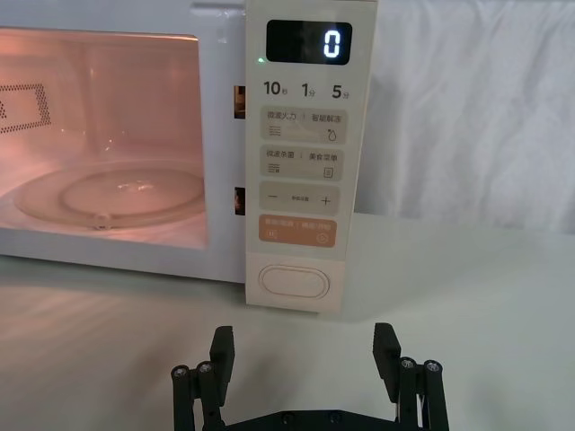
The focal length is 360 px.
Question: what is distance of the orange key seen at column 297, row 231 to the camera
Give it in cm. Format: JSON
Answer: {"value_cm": 27.0}

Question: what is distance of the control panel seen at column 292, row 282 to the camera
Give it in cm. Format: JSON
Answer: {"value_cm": 28.9}

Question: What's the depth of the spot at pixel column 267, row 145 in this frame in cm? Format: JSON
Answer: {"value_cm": 24.8}

